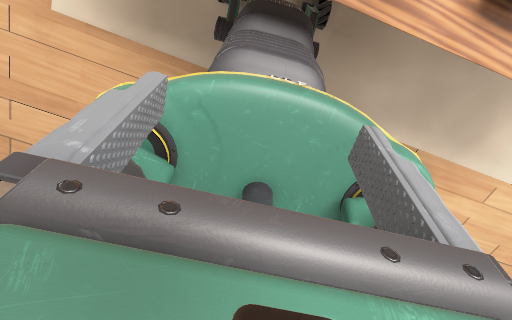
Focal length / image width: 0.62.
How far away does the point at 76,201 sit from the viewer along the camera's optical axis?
0.064 metres

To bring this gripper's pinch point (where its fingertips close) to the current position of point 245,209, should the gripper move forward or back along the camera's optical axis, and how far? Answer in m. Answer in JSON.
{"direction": "back", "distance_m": 0.110}

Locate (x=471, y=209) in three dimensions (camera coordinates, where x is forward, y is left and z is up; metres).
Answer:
(1.970, -1.315, -0.302)

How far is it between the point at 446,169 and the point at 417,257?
2.047 m

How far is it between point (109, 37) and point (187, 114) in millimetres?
1334

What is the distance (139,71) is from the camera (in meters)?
1.601

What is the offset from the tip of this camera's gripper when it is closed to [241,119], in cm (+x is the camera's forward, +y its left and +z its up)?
(26.4, 2.4, 3.3)

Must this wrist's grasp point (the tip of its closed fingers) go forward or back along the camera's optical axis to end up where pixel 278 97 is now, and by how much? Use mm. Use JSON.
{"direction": "forward", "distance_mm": 251}

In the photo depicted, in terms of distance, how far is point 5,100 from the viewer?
5.557 feet

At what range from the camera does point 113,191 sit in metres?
0.069

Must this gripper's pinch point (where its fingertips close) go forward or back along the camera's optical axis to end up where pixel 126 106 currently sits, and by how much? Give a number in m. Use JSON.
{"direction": "back", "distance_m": 0.055}

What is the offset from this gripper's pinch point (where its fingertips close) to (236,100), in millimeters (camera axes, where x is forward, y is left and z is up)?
(252, 30, 57)

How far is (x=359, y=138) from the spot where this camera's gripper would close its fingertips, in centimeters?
5.6

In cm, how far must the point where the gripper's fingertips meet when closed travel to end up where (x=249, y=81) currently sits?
26.4

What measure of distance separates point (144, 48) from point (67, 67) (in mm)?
411

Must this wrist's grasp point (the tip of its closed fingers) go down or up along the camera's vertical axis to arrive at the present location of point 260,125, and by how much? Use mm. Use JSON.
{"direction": "up", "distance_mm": 25}

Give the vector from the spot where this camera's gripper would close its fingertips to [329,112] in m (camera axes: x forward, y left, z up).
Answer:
(0.260, -0.097, 0.042)

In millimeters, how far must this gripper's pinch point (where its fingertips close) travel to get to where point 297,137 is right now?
280

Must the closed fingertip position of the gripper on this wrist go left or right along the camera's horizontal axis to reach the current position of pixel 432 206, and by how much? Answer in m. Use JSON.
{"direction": "right", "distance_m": 0.061}

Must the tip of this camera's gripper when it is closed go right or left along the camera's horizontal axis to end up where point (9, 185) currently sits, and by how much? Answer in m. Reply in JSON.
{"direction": "left", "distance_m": 0.062}
